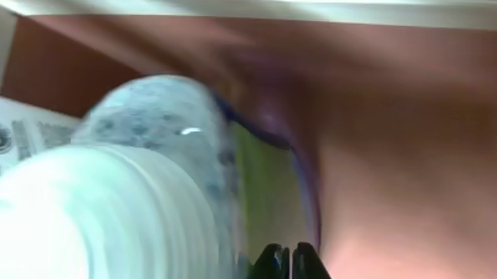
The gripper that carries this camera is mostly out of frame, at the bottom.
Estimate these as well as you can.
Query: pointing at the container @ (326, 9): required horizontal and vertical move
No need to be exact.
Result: 1 centimeter to the right, then 6 centimeters up
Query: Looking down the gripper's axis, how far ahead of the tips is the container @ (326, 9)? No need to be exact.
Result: ~3 centimeters
